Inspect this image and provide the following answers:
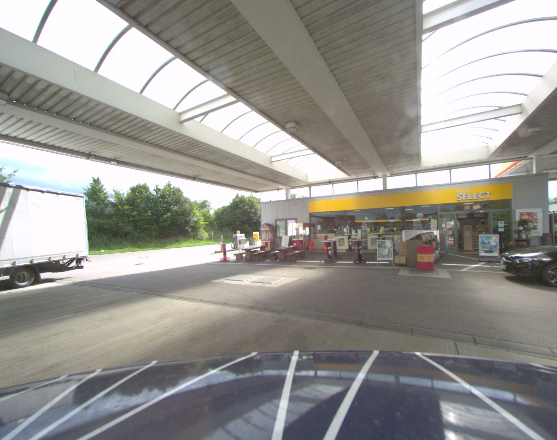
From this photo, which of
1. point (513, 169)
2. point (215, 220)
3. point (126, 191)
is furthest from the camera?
point (215, 220)

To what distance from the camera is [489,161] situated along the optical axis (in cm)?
1188

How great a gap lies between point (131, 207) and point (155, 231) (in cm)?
421

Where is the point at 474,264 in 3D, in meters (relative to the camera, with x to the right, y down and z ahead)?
(8.65, 1.94, 9.67)

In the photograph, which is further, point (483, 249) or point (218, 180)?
point (218, 180)

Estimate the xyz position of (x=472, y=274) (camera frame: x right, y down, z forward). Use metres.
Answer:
(6.90, 1.93, 7.76)

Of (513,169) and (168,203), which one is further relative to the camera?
(168,203)

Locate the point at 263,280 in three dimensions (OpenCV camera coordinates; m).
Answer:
(-0.53, 2.23, 8.60)

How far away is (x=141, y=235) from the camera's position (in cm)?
2956

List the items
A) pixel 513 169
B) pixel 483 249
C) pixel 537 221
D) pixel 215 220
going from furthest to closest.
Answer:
1. pixel 215 220
2. pixel 513 169
3. pixel 537 221
4. pixel 483 249

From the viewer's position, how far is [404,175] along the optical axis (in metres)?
14.3

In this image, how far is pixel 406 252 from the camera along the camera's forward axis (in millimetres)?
9440

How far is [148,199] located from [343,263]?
28.4m

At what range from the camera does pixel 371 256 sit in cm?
1354

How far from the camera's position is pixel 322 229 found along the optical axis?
20191 mm

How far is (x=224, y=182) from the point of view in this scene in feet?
53.2

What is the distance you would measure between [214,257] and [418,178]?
14822 millimetres

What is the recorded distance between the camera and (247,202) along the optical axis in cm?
4319

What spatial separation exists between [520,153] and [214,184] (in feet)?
55.3

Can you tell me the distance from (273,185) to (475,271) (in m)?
12.2

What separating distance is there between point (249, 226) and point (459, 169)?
36.1 m

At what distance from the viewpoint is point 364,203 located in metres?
15.1

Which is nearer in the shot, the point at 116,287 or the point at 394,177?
the point at 116,287
